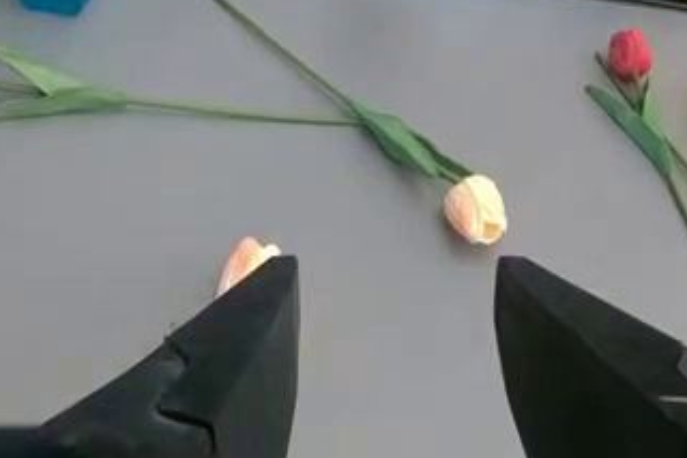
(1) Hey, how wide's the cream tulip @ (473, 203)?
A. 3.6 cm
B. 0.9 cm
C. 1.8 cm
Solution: A
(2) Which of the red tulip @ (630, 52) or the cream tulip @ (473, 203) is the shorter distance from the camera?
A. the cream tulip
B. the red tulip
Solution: A
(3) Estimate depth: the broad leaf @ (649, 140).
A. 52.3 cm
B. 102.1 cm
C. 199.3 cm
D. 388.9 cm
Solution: A
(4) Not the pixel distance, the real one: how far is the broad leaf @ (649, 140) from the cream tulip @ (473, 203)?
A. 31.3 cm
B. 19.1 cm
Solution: B
